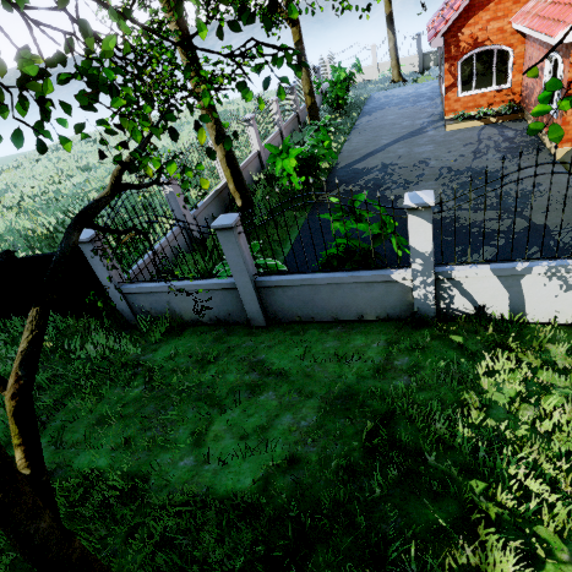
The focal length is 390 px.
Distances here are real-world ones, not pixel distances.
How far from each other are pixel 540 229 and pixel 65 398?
10668 millimetres

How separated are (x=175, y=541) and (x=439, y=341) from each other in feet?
15.7

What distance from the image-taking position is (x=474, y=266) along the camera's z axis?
632 cm

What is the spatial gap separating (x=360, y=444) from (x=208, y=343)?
3909mm

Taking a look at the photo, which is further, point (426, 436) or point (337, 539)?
point (426, 436)

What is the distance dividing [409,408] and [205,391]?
3.44 metres

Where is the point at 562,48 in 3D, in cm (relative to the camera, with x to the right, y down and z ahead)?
(772, -659, 1091)

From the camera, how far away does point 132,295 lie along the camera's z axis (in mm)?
8893

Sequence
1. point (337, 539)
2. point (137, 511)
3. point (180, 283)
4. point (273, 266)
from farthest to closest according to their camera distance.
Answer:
point (273, 266)
point (180, 283)
point (137, 511)
point (337, 539)

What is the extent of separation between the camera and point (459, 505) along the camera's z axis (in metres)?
4.30

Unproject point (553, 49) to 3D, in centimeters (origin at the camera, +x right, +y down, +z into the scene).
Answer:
(149, -131, 218)

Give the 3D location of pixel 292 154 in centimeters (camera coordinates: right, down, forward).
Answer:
(21, -410, 1243)

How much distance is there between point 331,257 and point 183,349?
3.53m

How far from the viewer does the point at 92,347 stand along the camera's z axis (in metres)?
8.54

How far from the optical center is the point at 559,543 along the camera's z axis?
3.79m

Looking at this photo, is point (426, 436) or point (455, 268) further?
point (455, 268)

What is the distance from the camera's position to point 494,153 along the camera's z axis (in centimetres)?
1329

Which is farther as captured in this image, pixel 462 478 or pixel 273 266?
pixel 273 266

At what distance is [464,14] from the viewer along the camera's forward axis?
593 inches

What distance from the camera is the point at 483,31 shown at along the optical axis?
15.2 m

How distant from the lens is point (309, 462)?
520 centimetres

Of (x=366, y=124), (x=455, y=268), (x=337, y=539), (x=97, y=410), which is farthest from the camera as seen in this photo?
(x=366, y=124)

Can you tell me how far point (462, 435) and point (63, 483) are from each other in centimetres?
569
